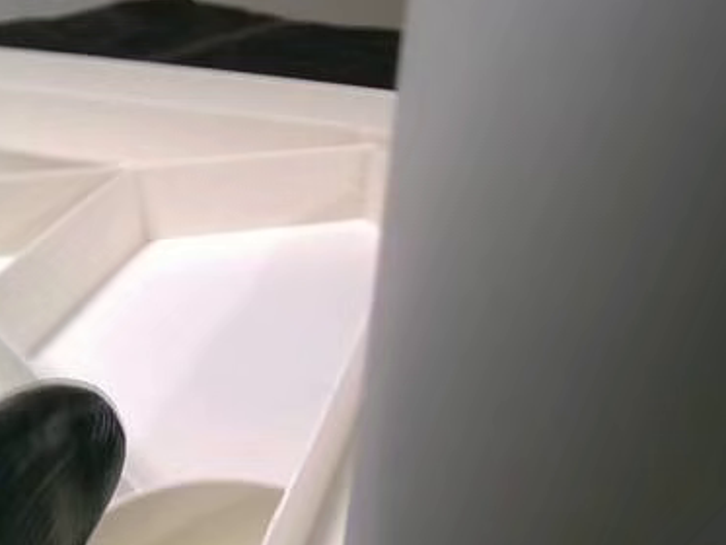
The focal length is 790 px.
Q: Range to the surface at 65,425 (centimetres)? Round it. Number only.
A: 8
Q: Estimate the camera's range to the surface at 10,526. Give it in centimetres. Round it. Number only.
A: 7
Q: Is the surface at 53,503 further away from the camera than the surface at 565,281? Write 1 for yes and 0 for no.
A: 1
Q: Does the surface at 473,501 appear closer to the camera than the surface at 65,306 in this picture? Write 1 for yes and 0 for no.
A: 1
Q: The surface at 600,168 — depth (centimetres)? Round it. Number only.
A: 4
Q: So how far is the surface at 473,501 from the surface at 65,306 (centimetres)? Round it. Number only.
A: 21
